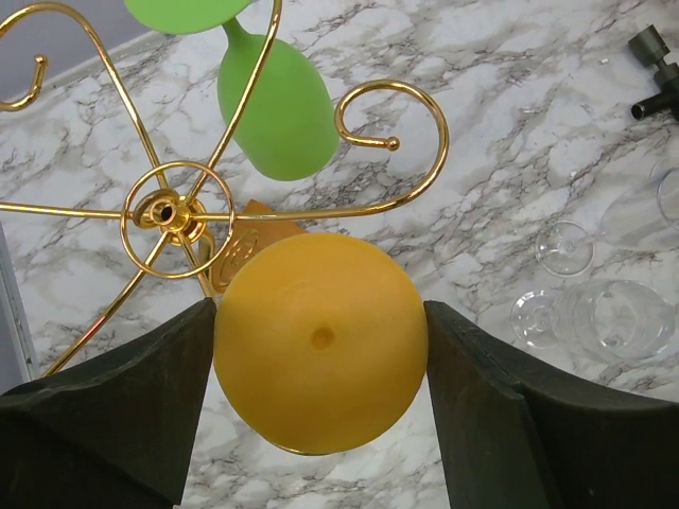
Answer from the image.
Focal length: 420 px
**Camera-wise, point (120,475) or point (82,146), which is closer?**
That's point (120,475).

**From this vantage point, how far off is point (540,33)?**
Looks like 52.7 cm.

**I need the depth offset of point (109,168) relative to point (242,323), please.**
Estimated 40.9 cm.

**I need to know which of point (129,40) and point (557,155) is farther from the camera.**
Point (129,40) is the more distant one.

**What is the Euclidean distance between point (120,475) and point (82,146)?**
Somewhere around 60.7 cm.

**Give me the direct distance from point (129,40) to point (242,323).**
I get 60.9 cm.

